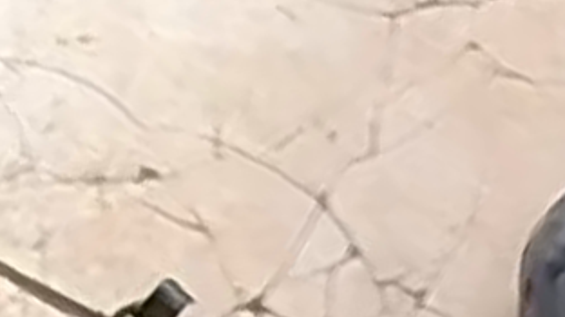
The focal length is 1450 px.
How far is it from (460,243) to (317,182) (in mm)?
73

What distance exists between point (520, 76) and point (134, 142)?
7.53 inches

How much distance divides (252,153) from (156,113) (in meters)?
0.05

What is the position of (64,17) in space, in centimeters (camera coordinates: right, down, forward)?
(-11.0, -7.1, 72.4)

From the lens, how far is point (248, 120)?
710mm

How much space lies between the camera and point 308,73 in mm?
718

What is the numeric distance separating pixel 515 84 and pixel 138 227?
196 millimetres

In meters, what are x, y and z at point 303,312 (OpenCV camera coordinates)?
(0.009, 0.072, 0.679)

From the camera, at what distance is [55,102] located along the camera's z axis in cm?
70.9

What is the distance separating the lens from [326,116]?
711mm

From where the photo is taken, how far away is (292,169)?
70.3 centimetres

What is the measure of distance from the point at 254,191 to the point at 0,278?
0.13 metres

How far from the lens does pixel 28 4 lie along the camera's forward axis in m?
0.73

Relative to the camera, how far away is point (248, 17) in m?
0.73

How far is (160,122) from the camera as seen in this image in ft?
2.33

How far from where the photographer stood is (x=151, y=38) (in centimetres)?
72.1

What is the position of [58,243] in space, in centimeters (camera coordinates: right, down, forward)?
(-10.7, 4.1, 68.7)

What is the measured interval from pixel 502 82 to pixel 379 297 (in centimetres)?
12.4
